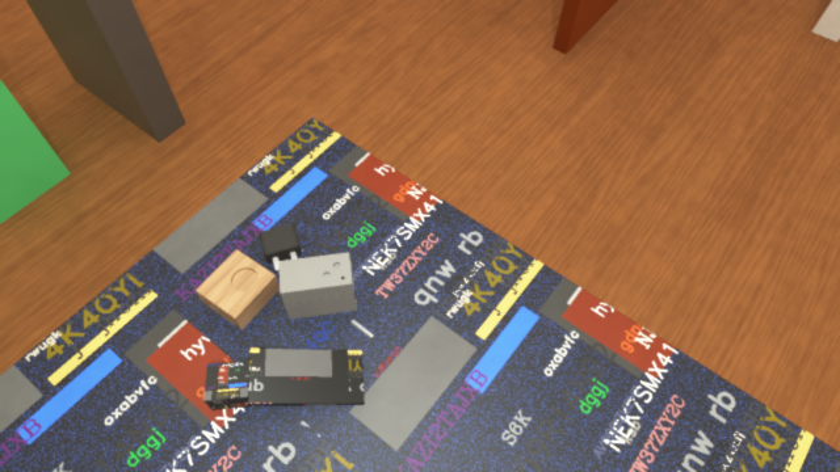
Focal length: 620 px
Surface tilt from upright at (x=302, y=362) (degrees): 73°
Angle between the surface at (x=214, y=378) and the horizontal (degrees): 0°
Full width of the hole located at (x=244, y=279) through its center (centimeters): 3 cm
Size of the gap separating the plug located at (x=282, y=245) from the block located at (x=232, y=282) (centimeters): 1 cm
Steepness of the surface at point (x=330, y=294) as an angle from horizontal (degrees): 90°
